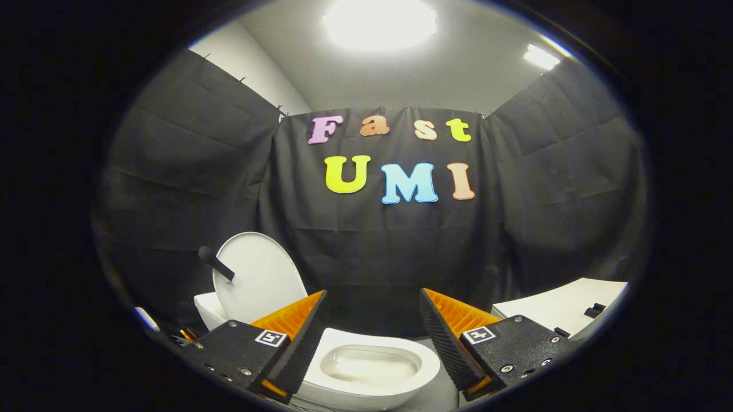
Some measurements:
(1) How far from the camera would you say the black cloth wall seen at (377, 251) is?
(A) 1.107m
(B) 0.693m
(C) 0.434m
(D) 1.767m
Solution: A
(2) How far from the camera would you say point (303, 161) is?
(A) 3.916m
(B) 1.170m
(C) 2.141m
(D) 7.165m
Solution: B
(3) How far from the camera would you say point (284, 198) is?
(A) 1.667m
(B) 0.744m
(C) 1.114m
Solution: C
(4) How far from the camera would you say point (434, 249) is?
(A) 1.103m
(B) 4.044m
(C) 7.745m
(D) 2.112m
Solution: A
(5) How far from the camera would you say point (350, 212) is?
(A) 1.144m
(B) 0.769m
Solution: A
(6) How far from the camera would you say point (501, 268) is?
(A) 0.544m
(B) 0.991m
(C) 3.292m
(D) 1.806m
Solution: B
